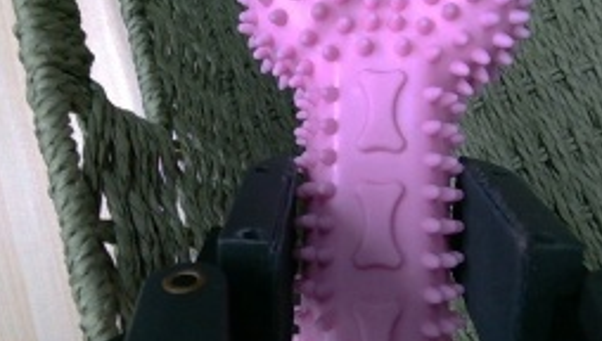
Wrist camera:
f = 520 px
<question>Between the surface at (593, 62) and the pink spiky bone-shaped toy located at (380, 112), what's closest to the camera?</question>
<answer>The pink spiky bone-shaped toy located at (380, 112).</answer>
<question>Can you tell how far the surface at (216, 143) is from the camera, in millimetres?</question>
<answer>190 mm.</answer>
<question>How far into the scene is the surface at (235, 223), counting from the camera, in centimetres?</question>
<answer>7.3 cm.</answer>
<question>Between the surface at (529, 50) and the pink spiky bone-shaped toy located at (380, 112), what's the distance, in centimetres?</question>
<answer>14.0 cm.</answer>
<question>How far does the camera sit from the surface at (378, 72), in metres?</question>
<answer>0.079 m.</answer>
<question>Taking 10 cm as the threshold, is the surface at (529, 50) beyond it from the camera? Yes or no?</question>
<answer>Yes.</answer>
